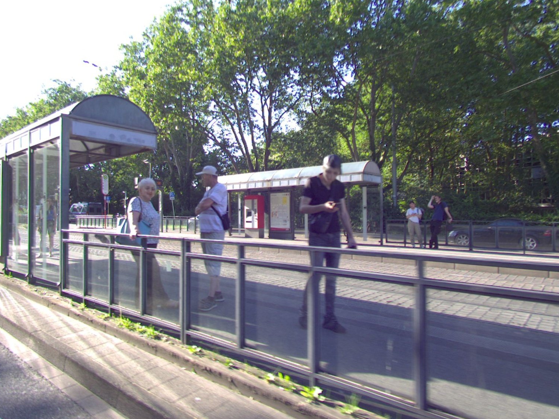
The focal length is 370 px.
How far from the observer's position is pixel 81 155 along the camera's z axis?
28.1 feet

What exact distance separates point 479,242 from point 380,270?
456cm

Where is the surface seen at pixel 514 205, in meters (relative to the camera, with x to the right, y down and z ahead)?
(15.69, -0.26, 25.84)

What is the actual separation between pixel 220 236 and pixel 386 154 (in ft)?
77.1

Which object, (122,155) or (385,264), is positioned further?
(385,264)

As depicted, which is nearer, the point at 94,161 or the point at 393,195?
the point at 94,161

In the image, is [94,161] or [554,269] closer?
[94,161]

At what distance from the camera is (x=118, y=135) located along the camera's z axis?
19.4ft

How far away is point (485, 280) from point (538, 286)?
0.99 metres

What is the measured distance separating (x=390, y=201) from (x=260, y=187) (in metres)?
14.6

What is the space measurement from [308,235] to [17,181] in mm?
5941

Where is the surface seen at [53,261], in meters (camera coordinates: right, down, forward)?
(-5.48, 1.23, 8.67)

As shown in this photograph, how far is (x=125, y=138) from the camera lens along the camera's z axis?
6.04 m

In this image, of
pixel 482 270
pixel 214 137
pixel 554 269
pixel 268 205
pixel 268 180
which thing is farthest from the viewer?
pixel 214 137

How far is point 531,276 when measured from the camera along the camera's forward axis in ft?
29.8

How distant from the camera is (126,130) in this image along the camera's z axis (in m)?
6.07

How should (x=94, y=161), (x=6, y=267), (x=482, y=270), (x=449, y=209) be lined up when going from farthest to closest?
(x=449, y=209) → (x=482, y=270) → (x=94, y=161) → (x=6, y=267)

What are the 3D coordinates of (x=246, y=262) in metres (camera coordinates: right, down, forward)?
(-1.05, 1.60, 11.51)

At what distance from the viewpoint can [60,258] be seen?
30.0ft

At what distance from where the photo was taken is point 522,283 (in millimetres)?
8167

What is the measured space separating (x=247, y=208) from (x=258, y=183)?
2200 millimetres

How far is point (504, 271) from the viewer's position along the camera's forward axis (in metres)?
9.52

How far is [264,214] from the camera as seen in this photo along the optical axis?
58.3ft
